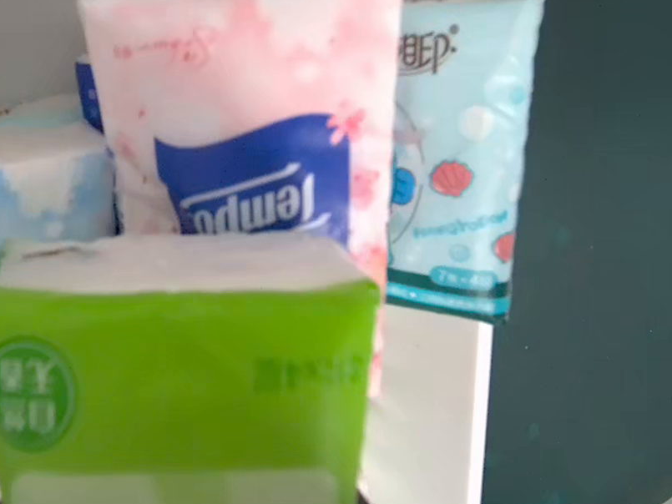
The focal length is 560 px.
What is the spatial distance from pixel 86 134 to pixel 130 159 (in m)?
0.016

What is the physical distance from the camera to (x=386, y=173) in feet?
0.328

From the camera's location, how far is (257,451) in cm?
6.6

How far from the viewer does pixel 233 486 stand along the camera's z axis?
6.6 cm

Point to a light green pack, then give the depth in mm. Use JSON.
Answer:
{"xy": [174, 438], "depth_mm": 63}

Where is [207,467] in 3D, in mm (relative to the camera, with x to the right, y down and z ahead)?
(-15, 23, 65)

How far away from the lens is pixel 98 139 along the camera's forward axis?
3.83 inches

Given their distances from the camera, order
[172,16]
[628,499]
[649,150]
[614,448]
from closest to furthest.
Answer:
[172,16] < [649,150] < [614,448] < [628,499]

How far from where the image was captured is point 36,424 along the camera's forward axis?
0.059 meters

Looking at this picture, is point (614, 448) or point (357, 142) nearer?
point (357, 142)

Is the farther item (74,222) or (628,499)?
(628,499)

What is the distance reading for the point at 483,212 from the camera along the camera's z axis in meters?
0.130

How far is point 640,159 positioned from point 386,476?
0.695ft

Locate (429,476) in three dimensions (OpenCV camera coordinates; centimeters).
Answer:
(2.7, 6.9, 21.1)

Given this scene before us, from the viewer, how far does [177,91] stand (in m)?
0.086

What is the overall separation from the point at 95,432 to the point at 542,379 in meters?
0.305

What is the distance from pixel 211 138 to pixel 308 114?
0.63 inches

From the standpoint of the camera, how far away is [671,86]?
335mm
